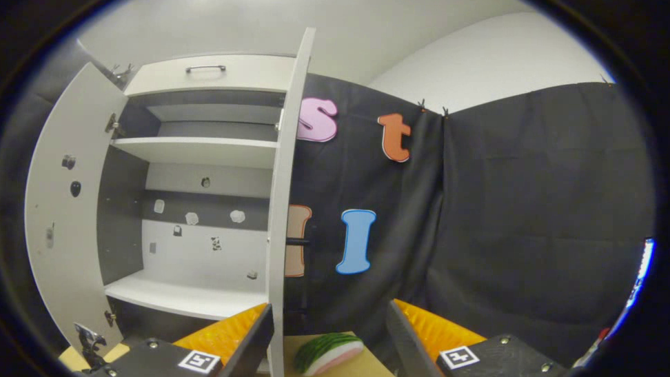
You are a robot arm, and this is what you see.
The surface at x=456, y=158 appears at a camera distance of 965 millimetres.
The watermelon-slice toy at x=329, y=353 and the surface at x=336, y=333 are 147 millimetres apart.
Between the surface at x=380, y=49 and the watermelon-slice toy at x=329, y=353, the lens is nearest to the watermelon-slice toy at x=329, y=353.
